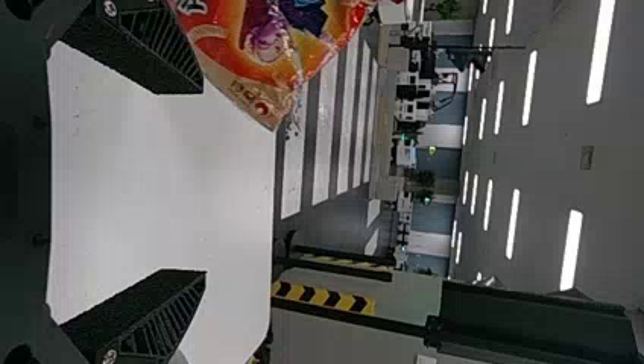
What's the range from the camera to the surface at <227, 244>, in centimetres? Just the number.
51.5

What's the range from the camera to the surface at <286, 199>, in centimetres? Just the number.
265.6

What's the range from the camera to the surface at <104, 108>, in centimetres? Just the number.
30.0

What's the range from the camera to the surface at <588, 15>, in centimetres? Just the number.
381.8

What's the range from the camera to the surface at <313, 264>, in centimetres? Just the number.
239.0

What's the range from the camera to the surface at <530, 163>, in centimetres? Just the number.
529.8

